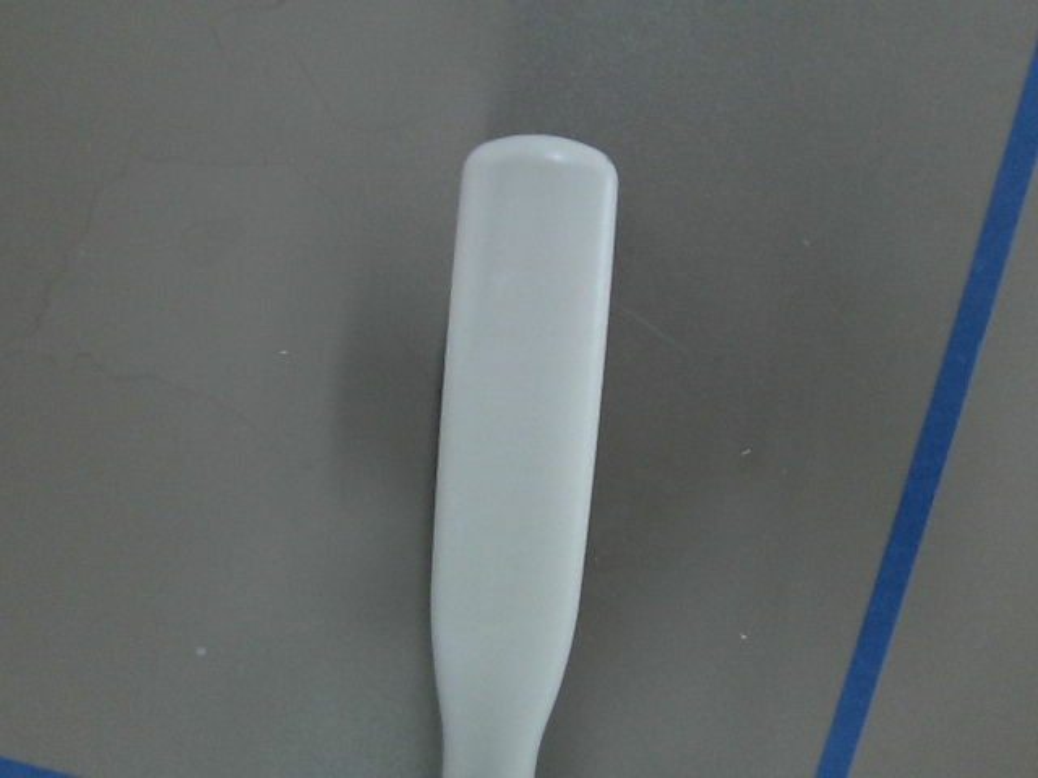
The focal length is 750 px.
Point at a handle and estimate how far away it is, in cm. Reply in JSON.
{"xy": [519, 456], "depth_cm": 19.5}
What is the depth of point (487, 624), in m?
0.20
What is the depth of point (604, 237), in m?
0.19
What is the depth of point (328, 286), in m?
0.24
